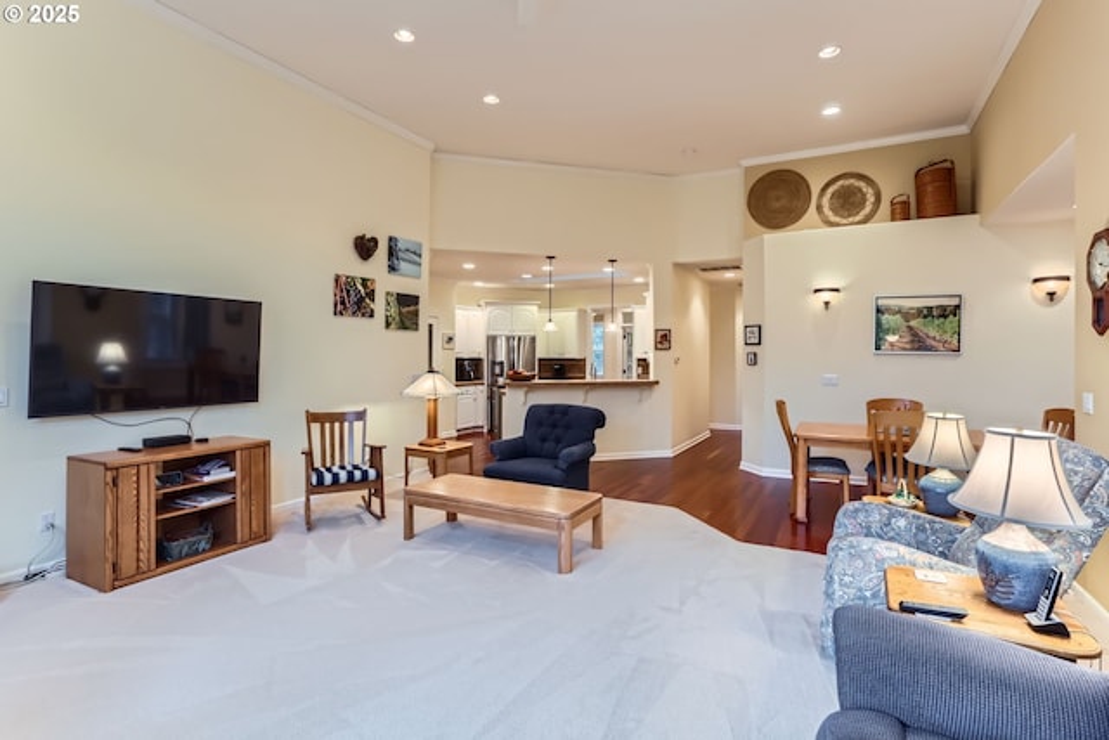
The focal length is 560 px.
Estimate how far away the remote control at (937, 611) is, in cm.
181.2
